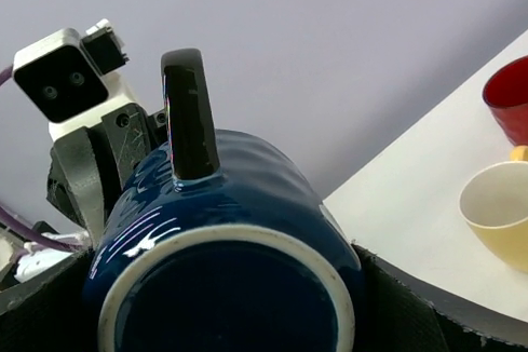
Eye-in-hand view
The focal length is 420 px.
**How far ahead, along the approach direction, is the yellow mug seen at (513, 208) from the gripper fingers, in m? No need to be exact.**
approximately 0.19 m

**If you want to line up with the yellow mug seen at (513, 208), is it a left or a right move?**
right

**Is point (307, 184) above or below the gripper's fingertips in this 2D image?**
above

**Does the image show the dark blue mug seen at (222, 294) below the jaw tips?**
yes

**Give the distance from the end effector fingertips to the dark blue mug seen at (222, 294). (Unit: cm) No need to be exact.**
approximately 4 cm

